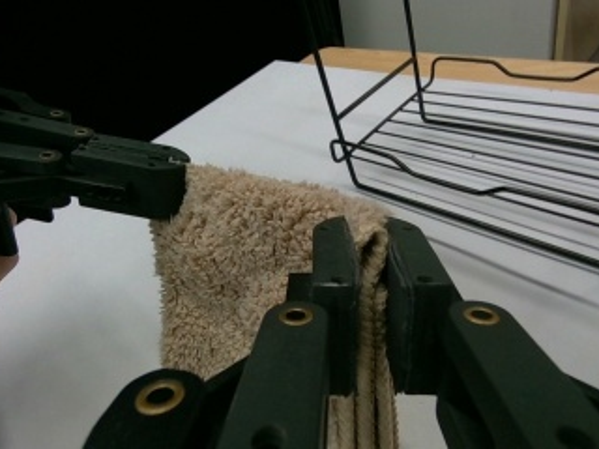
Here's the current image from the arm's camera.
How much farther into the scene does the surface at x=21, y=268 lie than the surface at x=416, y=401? ~21.7 centimeters
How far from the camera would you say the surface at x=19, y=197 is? ~15.3 centimeters
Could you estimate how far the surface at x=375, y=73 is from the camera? ~49.4 centimeters
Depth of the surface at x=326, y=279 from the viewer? ~7.8 centimeters
